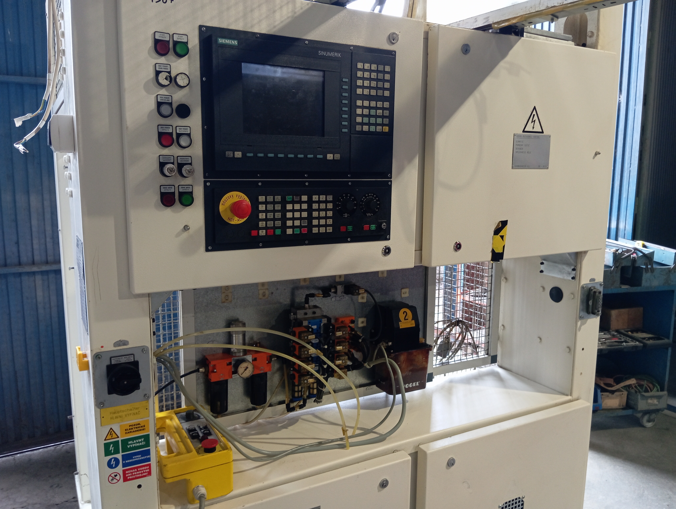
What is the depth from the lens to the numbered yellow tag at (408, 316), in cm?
177.6
